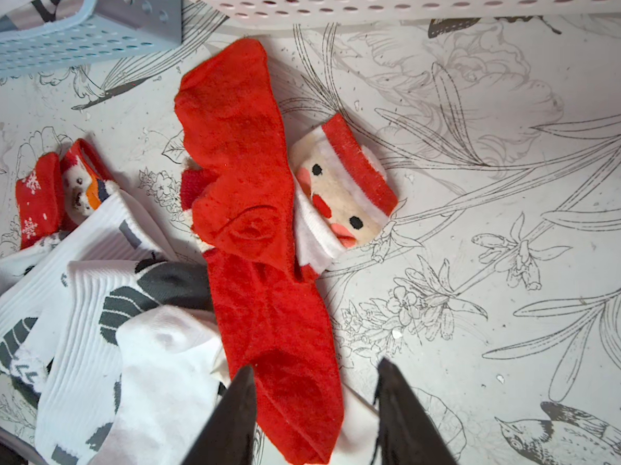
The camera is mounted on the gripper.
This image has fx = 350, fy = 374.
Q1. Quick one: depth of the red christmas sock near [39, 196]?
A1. 31.2 centimeters

